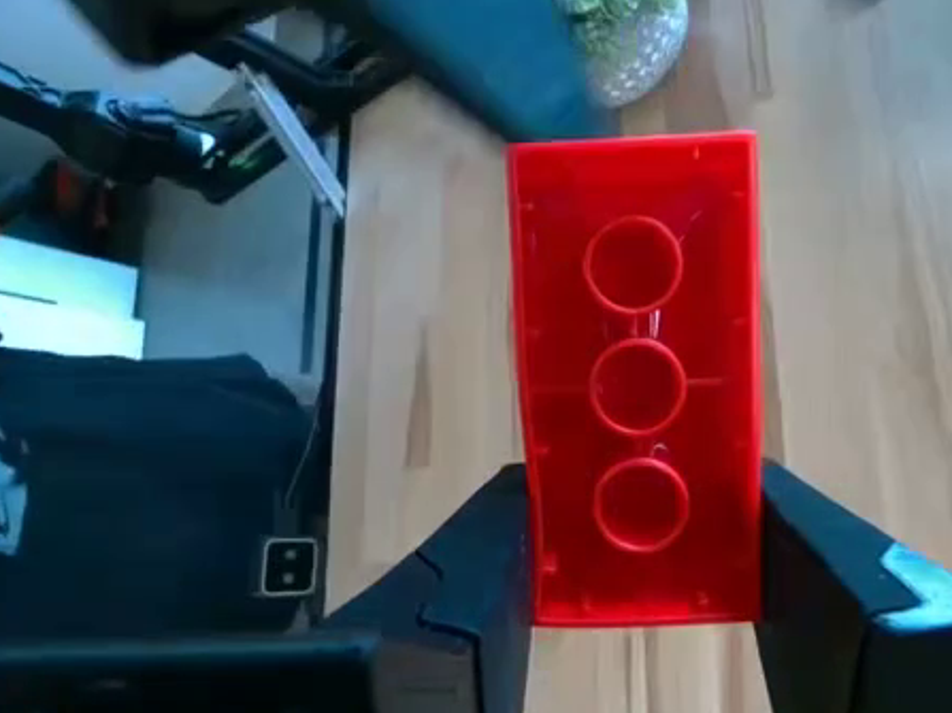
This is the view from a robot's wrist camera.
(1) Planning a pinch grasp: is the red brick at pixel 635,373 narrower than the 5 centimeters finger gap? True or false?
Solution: true
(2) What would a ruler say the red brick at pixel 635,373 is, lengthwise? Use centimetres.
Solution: 6
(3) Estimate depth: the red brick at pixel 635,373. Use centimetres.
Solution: 9
